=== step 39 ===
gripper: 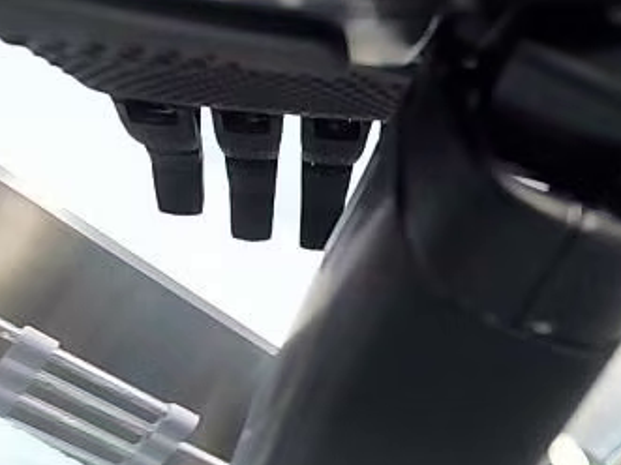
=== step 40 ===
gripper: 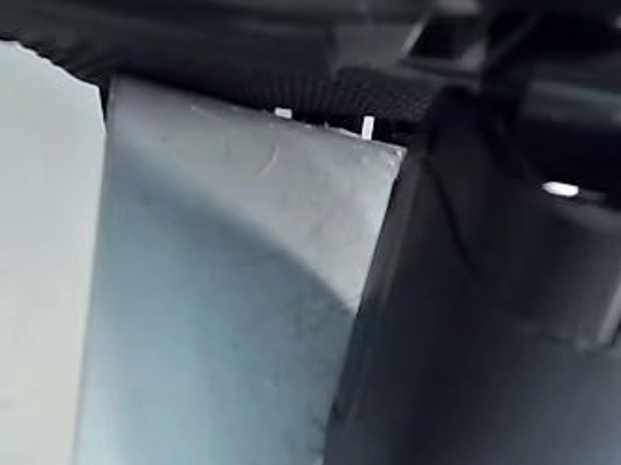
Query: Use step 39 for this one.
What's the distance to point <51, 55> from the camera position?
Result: The distance between the camera and point <51, 55> comes out to 2.7 inches.
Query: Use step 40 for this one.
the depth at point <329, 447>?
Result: The range from the camera to point <329, 447> is 3.2 inches.
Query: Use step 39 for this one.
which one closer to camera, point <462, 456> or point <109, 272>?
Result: Of the two, point <462, 456> and point <109, 272>, the one nearest the camera is point <462, 456>.
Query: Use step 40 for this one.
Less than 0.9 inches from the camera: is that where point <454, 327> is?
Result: No.
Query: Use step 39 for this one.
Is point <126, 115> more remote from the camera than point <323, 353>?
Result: Yes.
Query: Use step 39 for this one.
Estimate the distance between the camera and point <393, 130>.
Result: The depth of point <393, 130> is 2.4 inches.
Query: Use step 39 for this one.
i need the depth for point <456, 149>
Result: Looking through the camera, point <456, 149> is about 2.1 inches away.
